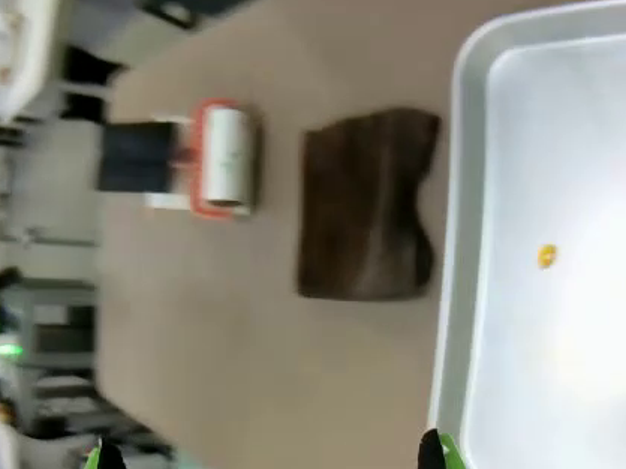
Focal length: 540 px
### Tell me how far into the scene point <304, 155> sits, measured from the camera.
54.6 cm

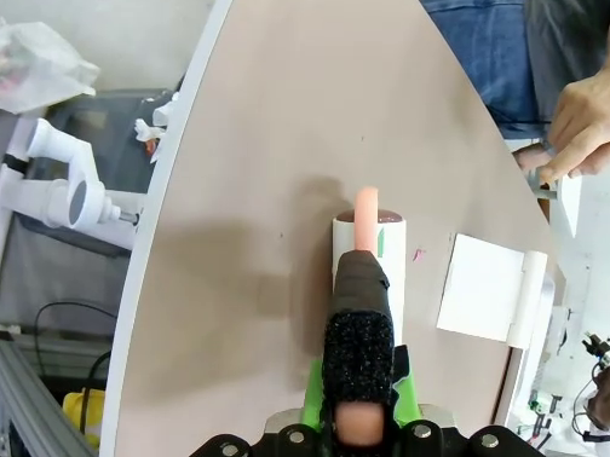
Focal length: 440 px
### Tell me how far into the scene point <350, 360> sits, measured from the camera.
11.2 cm

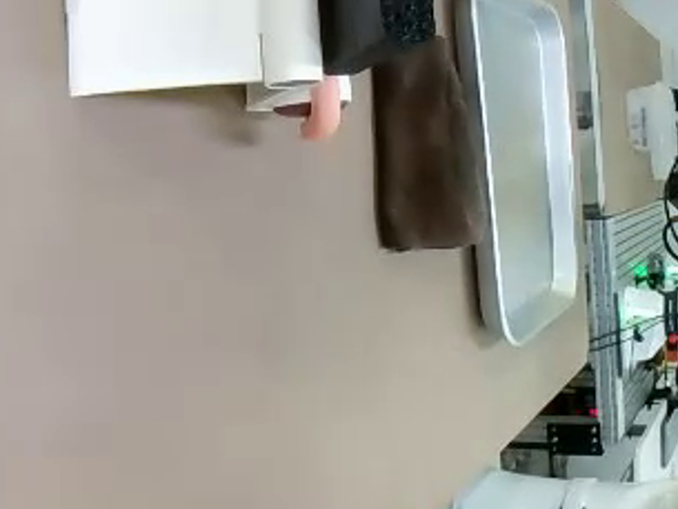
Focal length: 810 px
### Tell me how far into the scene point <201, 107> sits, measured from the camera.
41.3 cm

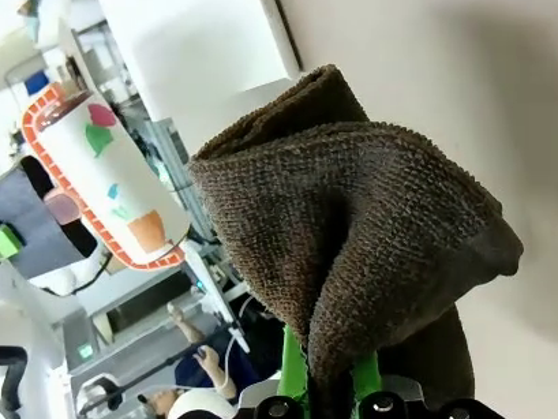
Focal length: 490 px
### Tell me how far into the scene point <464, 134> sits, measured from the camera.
21.1 cm

